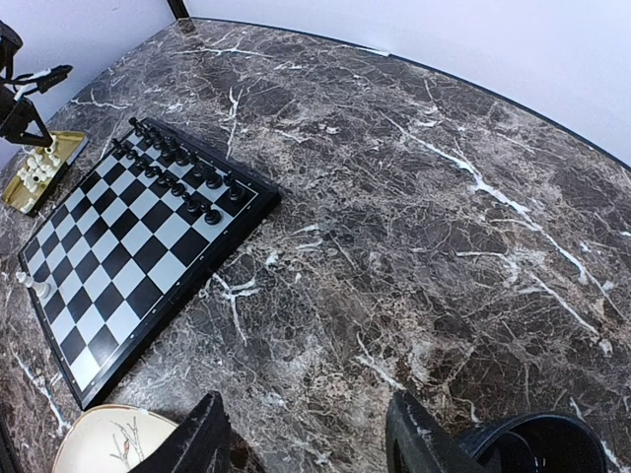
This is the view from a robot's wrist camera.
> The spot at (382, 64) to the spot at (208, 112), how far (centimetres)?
That's roughly 24.8 centimetres.
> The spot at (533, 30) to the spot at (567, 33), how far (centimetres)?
That's roughly 4.1 centimetres.
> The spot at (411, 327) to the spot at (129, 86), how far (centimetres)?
That's roughly 64.1 centimetres.
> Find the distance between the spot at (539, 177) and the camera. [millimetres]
281 millimetres.
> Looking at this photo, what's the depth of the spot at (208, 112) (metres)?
Roughly 0.432 metres.
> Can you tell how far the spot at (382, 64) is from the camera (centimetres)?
That's 41.5 centimetres.
